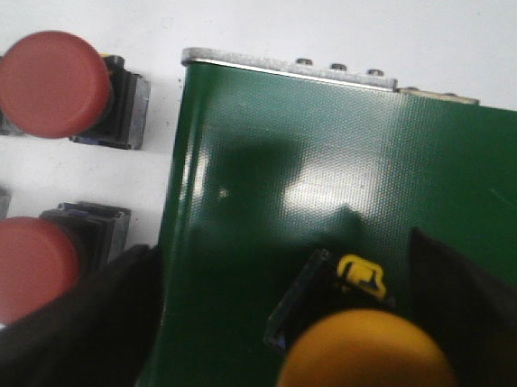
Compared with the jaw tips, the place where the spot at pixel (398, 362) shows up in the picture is lower.
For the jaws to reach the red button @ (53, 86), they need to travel 0.079 m left, 0.045 m up and 0.061 m forward.
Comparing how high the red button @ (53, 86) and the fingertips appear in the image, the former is higher.
